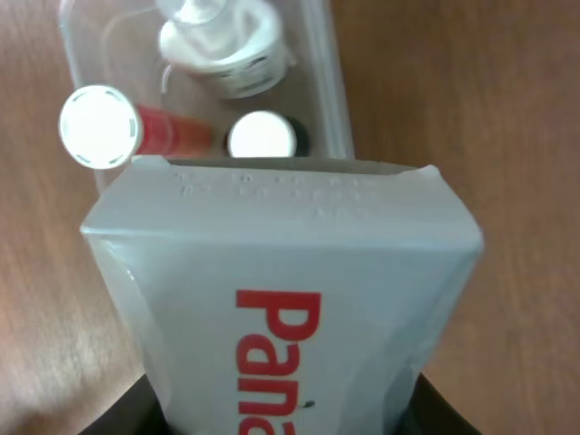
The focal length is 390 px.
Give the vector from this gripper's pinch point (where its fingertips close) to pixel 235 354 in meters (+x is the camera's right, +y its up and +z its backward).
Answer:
(-0.002, 0.014, 0.036)

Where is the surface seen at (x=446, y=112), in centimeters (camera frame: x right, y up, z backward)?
(11.3, 7.6, -29.1)

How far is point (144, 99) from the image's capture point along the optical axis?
28.9cm

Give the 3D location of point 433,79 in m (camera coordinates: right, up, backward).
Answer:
(0.102, 0.099, -0.287)

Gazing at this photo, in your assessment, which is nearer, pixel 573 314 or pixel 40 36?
pixel 40 36

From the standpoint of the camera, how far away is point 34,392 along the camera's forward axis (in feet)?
1.08

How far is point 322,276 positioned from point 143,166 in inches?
1.40

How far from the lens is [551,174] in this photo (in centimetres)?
29.9

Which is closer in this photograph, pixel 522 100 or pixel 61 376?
pixel 522 100

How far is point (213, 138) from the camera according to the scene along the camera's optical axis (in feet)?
0.96

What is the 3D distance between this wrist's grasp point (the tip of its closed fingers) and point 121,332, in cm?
27.0

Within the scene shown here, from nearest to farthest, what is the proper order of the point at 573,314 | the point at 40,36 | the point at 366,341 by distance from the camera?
the point at 366,341 < the point at 40,36 < the point at 573,314

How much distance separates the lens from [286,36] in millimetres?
282

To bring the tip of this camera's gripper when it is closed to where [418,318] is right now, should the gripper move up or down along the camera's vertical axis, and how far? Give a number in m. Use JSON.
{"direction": "up", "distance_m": 0.020}

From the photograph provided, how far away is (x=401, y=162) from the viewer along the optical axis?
0.972 feet

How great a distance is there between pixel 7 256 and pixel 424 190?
0.36 meters

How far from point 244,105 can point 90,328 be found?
0.734ft

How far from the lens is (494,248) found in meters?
0.31

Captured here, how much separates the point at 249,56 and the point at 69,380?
0.31 meters

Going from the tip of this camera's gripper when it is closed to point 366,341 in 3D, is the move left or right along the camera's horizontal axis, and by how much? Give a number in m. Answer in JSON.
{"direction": "right", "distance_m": 0.017}

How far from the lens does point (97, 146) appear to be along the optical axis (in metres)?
0.15

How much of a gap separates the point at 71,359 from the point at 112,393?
0.05 meters

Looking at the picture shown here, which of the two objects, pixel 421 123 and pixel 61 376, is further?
pixel 61 376

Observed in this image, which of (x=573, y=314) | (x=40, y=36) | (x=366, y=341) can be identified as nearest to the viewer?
(x=366, y=341)

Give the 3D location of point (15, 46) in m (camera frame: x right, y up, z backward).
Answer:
(-0.210, 0.131, -0.283)

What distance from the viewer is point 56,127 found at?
0.962ft

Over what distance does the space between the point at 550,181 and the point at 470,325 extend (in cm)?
12.3
